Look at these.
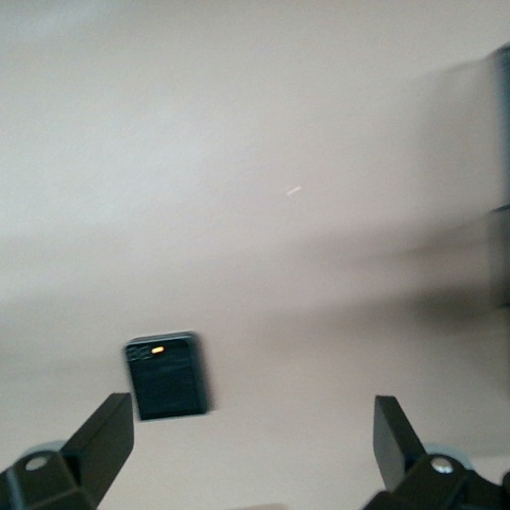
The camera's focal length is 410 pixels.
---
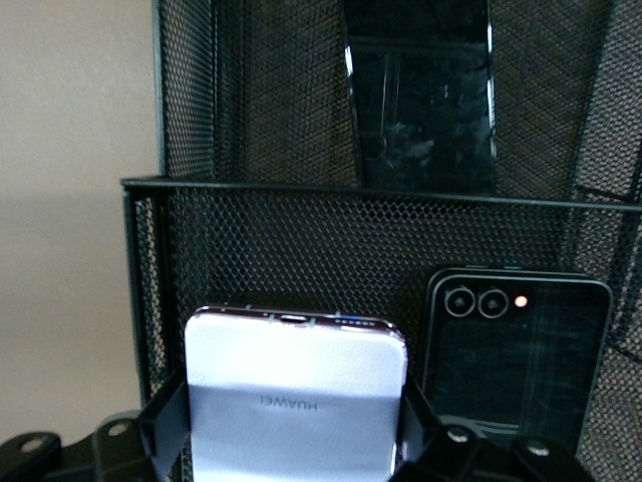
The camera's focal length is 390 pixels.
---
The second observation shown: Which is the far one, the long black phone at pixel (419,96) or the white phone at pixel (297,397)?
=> The long black phone.
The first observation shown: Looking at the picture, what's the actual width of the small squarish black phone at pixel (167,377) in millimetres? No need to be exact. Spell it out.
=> Seventy-six millimetres.
